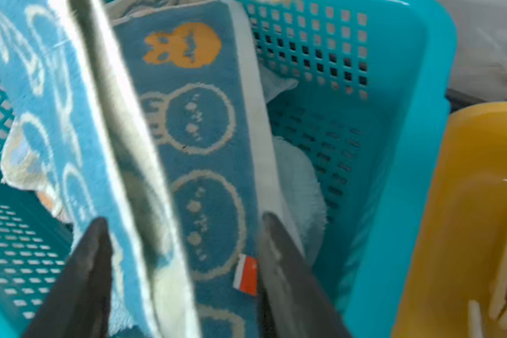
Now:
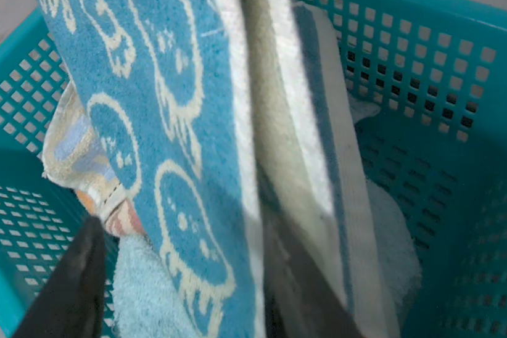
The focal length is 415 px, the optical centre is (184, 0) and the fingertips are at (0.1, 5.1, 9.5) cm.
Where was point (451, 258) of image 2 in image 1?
[358, 199]
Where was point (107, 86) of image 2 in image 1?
[30, 105]
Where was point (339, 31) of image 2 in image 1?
[253, 18]
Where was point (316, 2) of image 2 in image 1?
out of view
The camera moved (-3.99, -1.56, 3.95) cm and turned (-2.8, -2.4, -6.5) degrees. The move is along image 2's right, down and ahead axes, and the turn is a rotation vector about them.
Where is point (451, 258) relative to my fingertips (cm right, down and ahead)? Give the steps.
Same point in image 1: (358, 199)
Lens distortion: small
Corrected for the turn = (358, 199) rotated by (2.8, 2.4, 6.5) degrees = (352, 197)
Parallax in x = 352 - 451 = -99 px
Pixels from centre = 352 - 184 = 168 px
Depth = (focal length * move right - pixels from centre * move ahead) / parallax = (415 * (-3.99) - 168 * 3.95) / (-99) = (-1655.85 - 663.6) / (-99) = -2319.45 / (-99) = 23.4 cm
Right of the camera: about 15.1 cm
Down from the camera: about 13.6 cm
Offset = (right, down, depth) - fingertips = (15.1, 13.6, 23.4) - (0.1, 5.1, 9.5) = (15.0, 8.5, 13.9) cm
Between the fingers? no
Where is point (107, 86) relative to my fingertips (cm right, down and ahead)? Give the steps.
Same point in image 1: (30, 105)
Lens distortion: small
Corrected for the turn = (30, 105) rotated by (2.8, 2.4, 6.5) degrees = (41, 66)
Parallax in x = 41 - 107 = -66 px
Pixels from centre = 41 - 184 = -143 px
Depth = (focal length * move right - pixels from centre * move ahead) / parallax = (415 * (-3.99) - (-143) * 3.95) / (-66) = (-1655.85 - (-564.85)) / (-66) = -1091 / (-66) = 16.5 cm
Right of the camera: about -3.1 cm
Down from the camera: about 3.2 cm
Offset = (right, down, depth) - fingertips = (-3.1, 3.2, 16.5) - (0.1, 5.1, 9.5) = (-3.2, -1.9, 7.0) cm
Between the fingers? no
